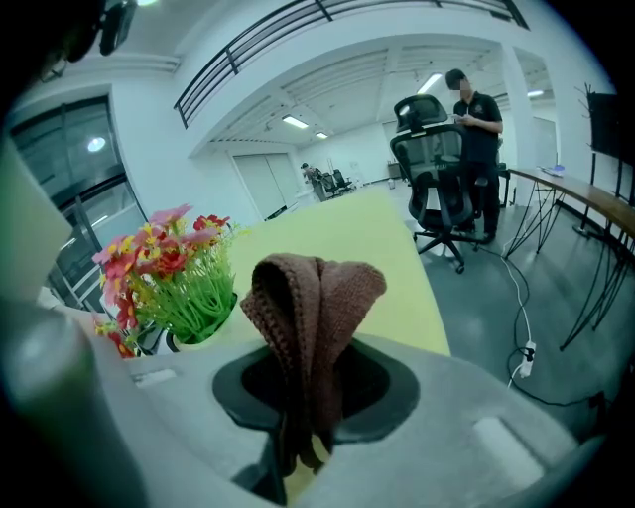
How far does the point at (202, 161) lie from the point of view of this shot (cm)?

233.4 cm.

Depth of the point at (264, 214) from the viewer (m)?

4.218 m.

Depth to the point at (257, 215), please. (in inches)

147.1 in.

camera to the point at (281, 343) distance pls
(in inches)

2.9 in.

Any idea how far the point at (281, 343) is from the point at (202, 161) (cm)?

385.3 cm.

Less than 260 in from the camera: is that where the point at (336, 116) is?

Yes.

